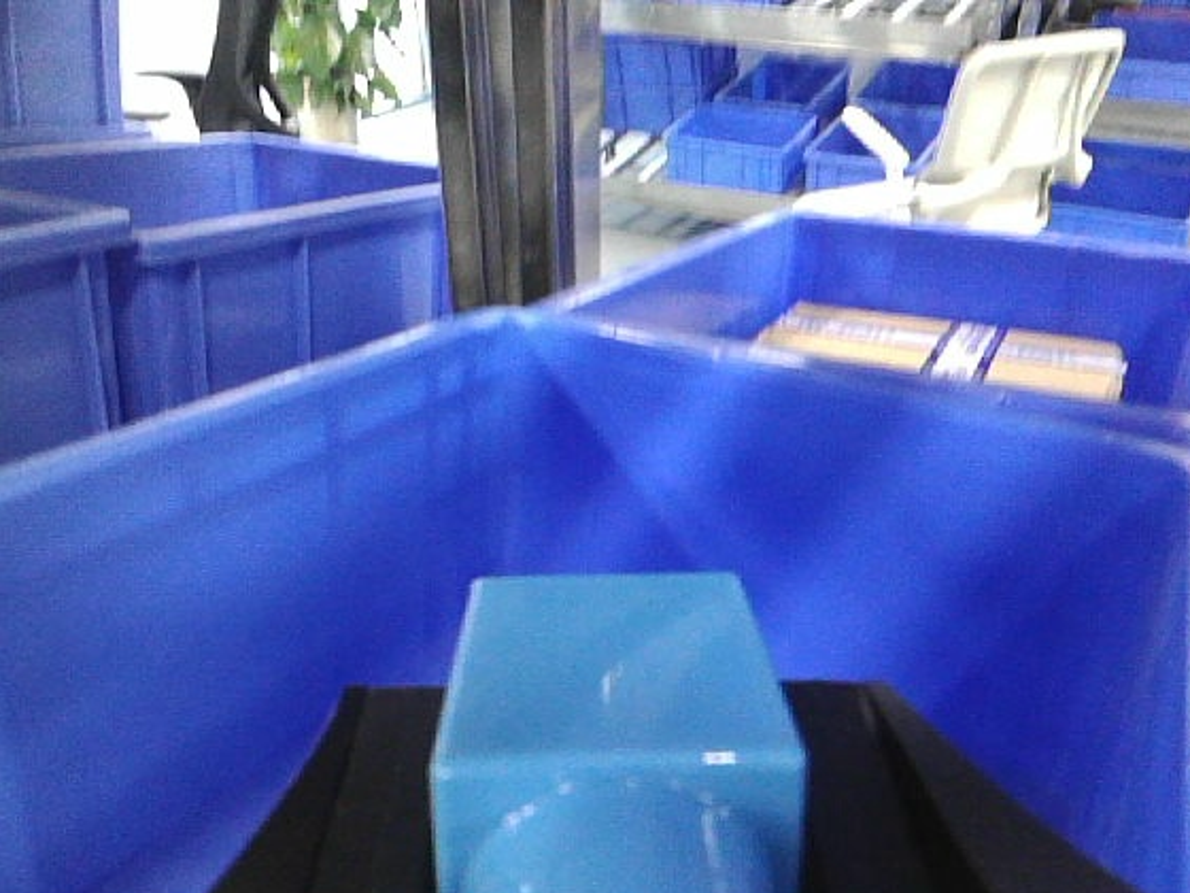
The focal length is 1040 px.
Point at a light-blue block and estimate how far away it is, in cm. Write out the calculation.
Location: (615, 702)
Opposite edges: (432, 801), (804, 795)
Size in the image = sqrt((804 - 432)**2 + (801 - 795)**2) = 372 px
Real size ~ 3.1 cm
Depth = focal length * real size / size in the image = 1040 * 3.1 / 372 = 8.7 cm
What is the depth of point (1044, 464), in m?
0.41
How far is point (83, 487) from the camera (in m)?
0.31
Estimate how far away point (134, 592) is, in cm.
33.5
